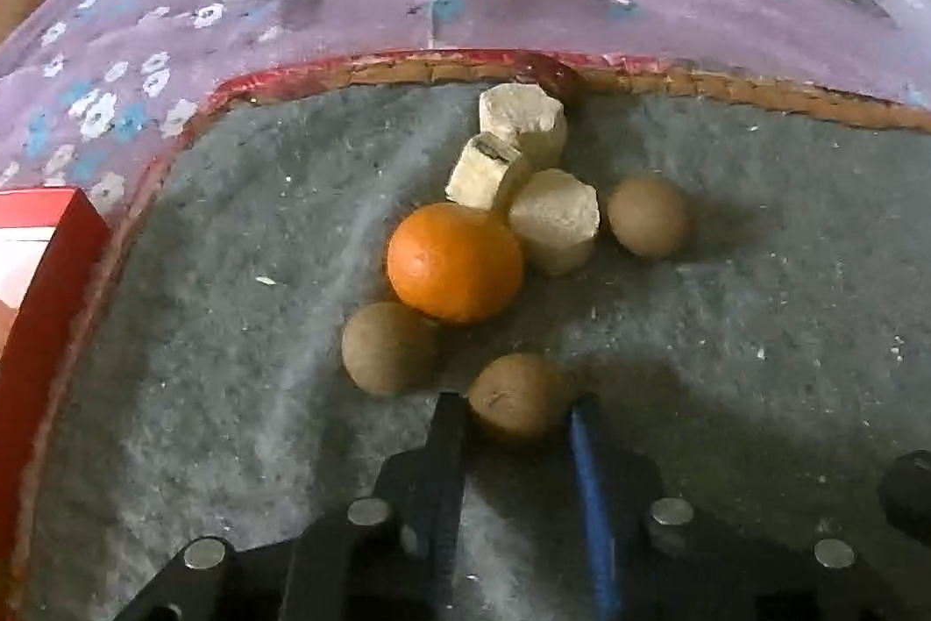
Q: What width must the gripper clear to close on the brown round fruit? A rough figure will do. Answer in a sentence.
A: It measures about 2 cm.
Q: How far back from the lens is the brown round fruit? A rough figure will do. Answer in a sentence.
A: It's 11 cm away.
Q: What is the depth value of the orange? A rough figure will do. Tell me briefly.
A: Estimated at 12 cm.
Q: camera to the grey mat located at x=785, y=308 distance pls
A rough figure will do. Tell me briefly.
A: Depth: 15 cm.
